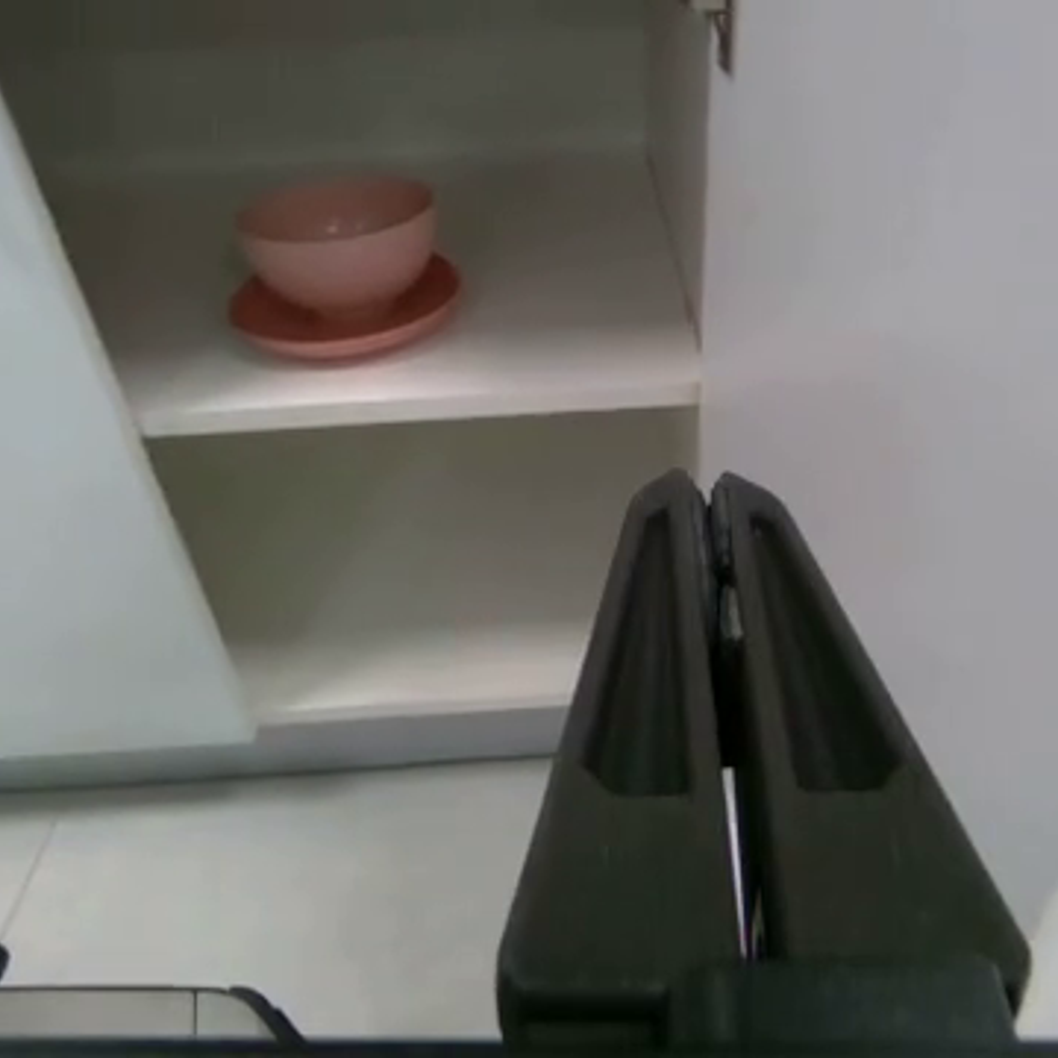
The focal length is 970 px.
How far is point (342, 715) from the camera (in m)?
0.789
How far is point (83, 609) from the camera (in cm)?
67.4
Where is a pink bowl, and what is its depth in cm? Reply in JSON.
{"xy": [312, 245], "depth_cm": 63.6}
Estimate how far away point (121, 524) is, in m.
0.635
